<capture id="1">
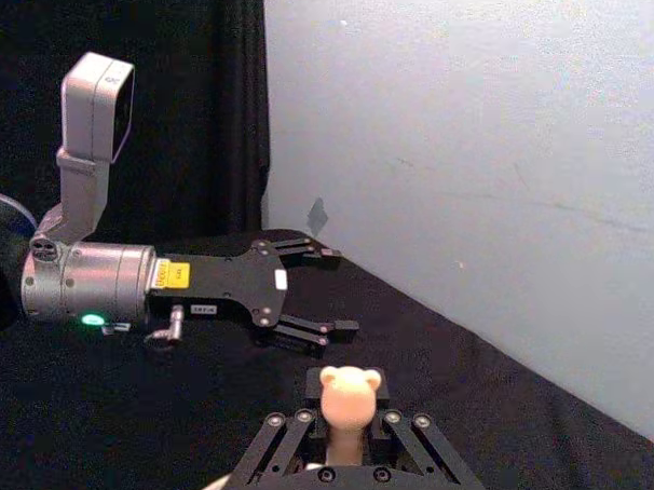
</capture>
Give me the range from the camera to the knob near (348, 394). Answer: 13.0 centimeters
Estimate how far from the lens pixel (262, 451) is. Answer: 11.6 centimeters
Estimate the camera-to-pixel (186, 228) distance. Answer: 93.4 centimeters
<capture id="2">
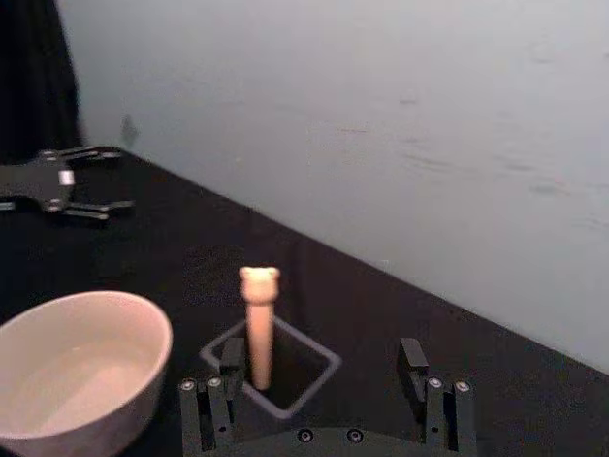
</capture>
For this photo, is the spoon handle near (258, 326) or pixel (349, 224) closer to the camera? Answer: The spoon handle near (258, 326)
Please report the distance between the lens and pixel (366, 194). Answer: 50.2 centimeters
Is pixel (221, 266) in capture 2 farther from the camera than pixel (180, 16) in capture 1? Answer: No
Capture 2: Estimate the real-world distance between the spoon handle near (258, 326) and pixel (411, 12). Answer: 35.2 centimeters
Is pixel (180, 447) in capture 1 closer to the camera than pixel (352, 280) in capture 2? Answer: Yes
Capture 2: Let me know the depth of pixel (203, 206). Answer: 64.1 centimeters
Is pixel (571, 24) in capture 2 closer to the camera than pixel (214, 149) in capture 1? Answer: Yes
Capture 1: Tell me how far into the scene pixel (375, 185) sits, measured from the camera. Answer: 65.3 centimeters
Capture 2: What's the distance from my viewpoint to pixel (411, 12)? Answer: 39.0 centimeters
